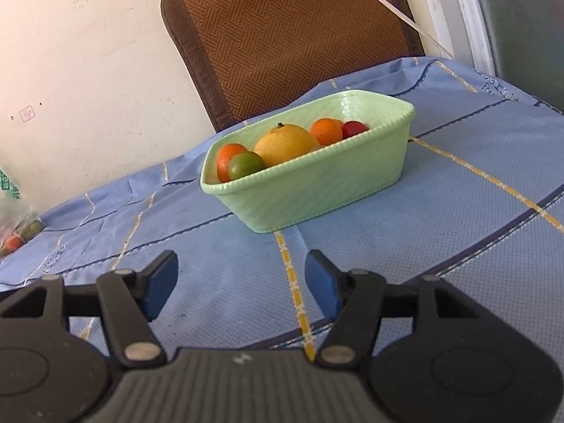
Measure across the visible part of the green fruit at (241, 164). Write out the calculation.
Actual span ≈ 2.6 cm
Endpoints: (228, 170), (261, 157)
Apparent span = sqrt((261 - 228)^2 + (170 - 157)^2) = 35 px
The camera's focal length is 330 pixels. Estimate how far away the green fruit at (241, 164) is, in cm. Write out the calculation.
Distance = focal length * actual span / apparent span = 330 * 2.6 / 35 = 24.5 cm
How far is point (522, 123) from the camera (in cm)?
21.8
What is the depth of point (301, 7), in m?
0.448
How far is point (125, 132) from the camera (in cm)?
53.7
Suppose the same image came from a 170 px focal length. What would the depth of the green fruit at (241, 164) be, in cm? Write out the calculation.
Distance = focal length * actual span / apparent span = 170 * 2.6 / 35 = 12.6 cm
